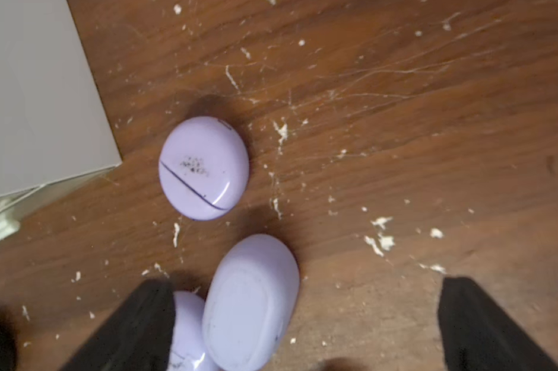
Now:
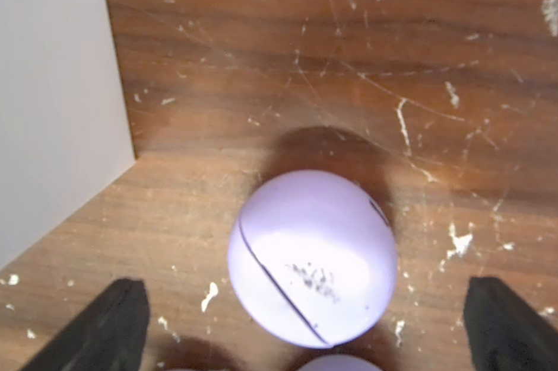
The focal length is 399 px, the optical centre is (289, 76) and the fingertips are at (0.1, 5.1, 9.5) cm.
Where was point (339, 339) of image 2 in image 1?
[224, 204]
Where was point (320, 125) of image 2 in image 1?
[196, 98]
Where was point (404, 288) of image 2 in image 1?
[267, 175]
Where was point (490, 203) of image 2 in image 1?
[286, 101]
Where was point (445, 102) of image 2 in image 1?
[244, 58]
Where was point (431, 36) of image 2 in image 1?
[226, 30]
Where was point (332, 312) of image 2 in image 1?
[210, 184]
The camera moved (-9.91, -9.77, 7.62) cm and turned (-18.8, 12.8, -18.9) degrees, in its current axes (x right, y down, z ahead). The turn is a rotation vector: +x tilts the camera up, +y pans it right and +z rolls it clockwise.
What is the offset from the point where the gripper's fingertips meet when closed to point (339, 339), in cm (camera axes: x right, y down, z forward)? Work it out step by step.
Same point in image 1: (224, 204)
Lens distortion: small
Corrected for the turn = (224, 204) rotated by (18.8, -12.8, 18.9) degrees = (114, 31)
Parallax in y = 31 − 339 = -308 px
Pixels from centre = 31 − 76 = -45 px
Depth = (focal length × move down − pixels from centre × move ahead) / parallax = (399 × (-9.77) − (-45) × 7.62) / (-308) = (-3898.23 − (-342.9)) / (-308) = -3555.33 / (-308) = 11.5 cm
Right of the camera ≈ 1.4 cm
Down from the camera ≈ 7.1 cm
From the fingertips = (right, down, depth) − fingertips = (1.4, 7.1, 11.5) − (0.1, 5.1, 9.5) = (1.3, 2.0, 2.0) cm
Is that point where the fingertips would close? no
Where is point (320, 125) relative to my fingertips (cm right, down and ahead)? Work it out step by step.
Same point in image 1: (196, 98)
Lens distortion: small
Corrected for the turn = (196, 98) rotated by (18.8, -12.8, 18.9) degrees = (109, -91)
Parallax in y = -91 − 125 = -216 px
Pixels from centre = -91 − 76 = -167 px
Depth = (focal length × move down − pixels from centre × move ahead) / parallax = (399 × (-9.77) − (-167) × 7.62) / (-216) = (-3898.23 − (-1272.54)) / (-216) = -2625.69 / (-216) = 12.2 cm
Right of the camera = (x − centre x) × depth / focal length = (320 − 289) × 12.2 / 399 = 0.9 cm
Down from the camera = (y − centre y) × depth / focal length = (125 − 76) × 12.2 / 399 = 1.5 cm
From the fingertips = (right, down, depth) − fingertips = (0.9, 1.5, 12.2) − (0.1, 5.1, 9.5) = (0.8, -3.6, 2.7) cm
Is that point where the fingertips would close? no
